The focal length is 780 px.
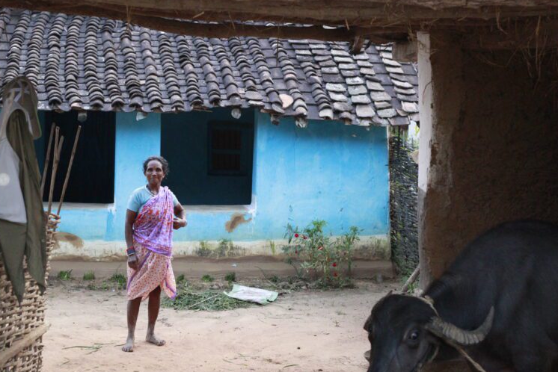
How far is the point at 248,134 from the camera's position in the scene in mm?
13310

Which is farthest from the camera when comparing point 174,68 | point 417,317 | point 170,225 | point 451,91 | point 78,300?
point 174,68

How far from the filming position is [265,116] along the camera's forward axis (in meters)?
11.5

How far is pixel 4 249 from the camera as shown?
12.7 ft

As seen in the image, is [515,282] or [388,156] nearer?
[515,282]

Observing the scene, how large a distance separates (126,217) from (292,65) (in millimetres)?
5633

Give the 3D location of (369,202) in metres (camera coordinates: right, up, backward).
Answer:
(1.37, -0.26, -11.80)

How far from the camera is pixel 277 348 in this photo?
25.0 feet

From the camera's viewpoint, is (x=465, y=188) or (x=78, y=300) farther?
(x=78, y=300)

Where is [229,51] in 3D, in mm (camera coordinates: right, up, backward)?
(-778, 2105, -12180)

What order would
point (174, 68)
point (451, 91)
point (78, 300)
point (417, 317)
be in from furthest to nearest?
point (174, 68), point (78, 300), point (451, 91), point (417, 317)

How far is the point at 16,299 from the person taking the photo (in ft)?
14.3

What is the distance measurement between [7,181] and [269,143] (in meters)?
7.70

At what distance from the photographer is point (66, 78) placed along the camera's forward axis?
1076 cm

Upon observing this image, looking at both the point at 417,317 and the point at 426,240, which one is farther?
the point at 426,240

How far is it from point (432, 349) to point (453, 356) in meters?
0.25

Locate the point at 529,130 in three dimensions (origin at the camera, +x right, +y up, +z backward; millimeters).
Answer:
(1790, 397, -5684)

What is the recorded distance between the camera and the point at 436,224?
5525 millimetres

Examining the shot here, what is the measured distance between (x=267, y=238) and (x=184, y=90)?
247 cm

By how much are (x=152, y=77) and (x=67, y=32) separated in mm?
2160

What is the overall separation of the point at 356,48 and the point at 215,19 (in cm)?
128

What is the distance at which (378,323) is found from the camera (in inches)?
155

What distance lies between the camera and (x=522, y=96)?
5.63m
